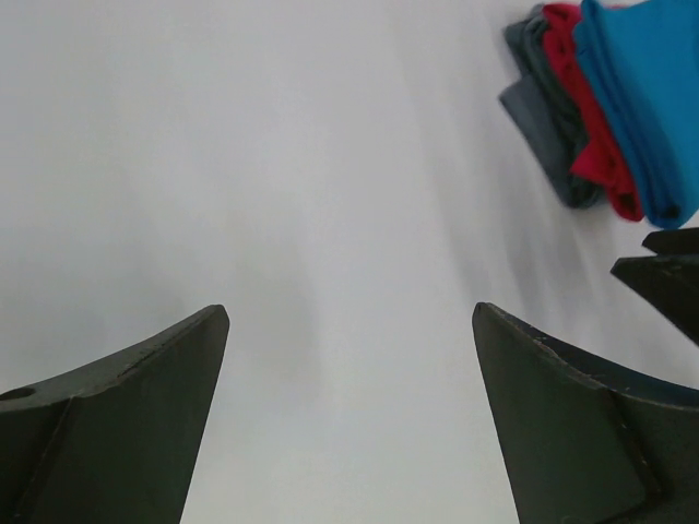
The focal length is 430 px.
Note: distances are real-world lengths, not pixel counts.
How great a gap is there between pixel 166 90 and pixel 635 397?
0.895 ft

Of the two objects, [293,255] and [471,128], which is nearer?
[293,255]

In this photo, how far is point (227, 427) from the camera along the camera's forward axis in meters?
0.235

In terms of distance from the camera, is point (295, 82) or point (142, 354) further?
point (295, 82)

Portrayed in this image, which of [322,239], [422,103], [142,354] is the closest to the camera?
[142,354]

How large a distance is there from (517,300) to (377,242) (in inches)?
5.52

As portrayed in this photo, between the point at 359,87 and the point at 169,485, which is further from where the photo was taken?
the point at 359,87

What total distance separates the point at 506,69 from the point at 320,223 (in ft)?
0.858

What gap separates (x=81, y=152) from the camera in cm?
22.5

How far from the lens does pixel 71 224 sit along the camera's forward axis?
217mm

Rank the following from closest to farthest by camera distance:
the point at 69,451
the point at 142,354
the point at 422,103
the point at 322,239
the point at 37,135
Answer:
the point at 69,451 < the point at 142,354 < the point at 37,135 < the point at 322,239 < the point at 422,103

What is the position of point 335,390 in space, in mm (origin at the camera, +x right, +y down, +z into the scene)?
(-10, 81, 269)

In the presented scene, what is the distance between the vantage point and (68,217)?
21.7 cm

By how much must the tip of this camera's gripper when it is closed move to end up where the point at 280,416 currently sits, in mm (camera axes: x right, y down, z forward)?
(-41, 73, 101)

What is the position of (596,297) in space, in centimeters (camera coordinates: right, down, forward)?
(23.6, 3.4, 40.6)

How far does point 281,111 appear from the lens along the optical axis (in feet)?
0.945

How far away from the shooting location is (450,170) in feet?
1.141

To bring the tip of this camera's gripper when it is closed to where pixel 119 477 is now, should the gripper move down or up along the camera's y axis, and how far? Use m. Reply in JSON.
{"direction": "down", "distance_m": 0.024}

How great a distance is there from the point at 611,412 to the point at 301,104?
0.274 meters

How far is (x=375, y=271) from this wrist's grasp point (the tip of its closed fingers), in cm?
15.1

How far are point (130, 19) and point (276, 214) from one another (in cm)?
14.2

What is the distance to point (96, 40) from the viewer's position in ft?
0.784

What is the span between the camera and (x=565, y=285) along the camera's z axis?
1.274 feet

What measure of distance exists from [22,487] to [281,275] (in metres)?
0.206

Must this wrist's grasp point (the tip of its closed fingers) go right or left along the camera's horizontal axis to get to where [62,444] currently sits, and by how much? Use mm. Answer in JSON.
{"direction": "left", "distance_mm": 44}

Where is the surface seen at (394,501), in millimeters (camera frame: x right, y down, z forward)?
(28, 156, 274)

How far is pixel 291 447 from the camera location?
0.819ft
